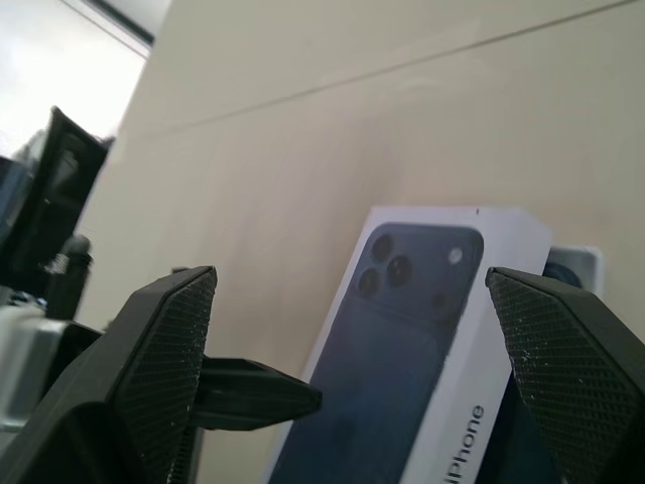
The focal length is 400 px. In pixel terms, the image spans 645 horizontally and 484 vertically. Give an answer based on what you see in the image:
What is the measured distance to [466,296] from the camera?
152 mm

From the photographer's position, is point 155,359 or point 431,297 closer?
point 155,359

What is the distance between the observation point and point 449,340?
0.150 m

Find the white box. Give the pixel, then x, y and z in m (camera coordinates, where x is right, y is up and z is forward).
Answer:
(585, 258), at (0.104, -0.007, 0.153)

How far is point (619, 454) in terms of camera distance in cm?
6.1

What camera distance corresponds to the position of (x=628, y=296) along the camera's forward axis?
0.152m

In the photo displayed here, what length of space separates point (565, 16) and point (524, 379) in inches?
8.41

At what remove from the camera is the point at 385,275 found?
0.621 feet

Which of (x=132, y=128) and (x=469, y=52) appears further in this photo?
(x=132, y=128)

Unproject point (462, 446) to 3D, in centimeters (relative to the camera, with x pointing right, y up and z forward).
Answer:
(5.0, -7.0, 13.6)

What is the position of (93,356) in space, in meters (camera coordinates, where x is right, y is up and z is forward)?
(-0.035, -0.018, 0.061)

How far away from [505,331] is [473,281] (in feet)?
0.192

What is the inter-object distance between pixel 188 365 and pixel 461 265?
0.377ft

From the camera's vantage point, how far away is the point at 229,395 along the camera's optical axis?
0.530ft

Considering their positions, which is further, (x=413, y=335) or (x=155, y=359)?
(x=413, y=335)

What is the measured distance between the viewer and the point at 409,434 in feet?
0.480

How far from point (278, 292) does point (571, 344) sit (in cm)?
23.3

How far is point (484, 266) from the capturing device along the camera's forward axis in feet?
0.497
